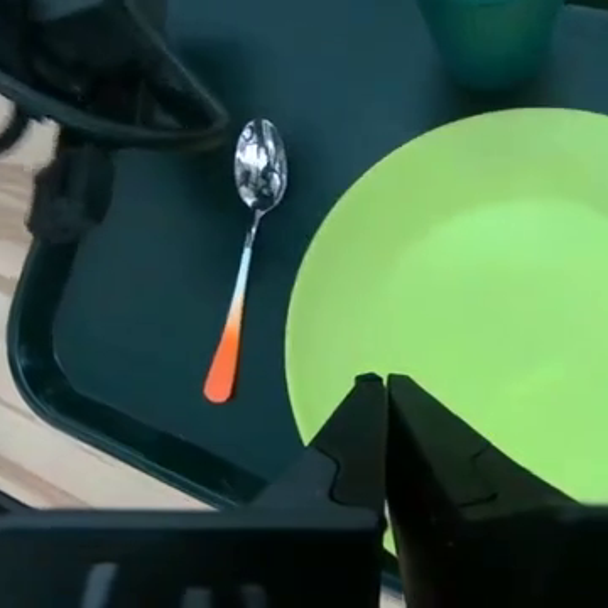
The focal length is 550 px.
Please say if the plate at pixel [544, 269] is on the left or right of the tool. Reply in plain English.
Compared with the jaws, the plate is off to the right.
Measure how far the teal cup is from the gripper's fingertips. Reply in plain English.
The teal cup sits 23.0 cm from the gripper's fingertips.
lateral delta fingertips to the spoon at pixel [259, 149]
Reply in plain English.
The lateral move that lines the hand up with the spoon is 4.8 cm to the left.
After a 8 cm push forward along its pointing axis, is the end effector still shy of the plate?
Yes
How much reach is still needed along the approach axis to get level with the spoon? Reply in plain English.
The approach depth from the fingertips to the spoon is about 24.1 cm.
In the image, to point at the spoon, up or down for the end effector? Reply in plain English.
To be aimed dead at the spoon, I should move in my camera view up.
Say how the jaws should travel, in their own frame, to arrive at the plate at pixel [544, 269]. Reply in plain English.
Using the gripper's own axes, the move from the fingertips to the plate at pixel [544, 269] is 10.8 cm to the right, 2.8 cm down and 18.3 cm forward.
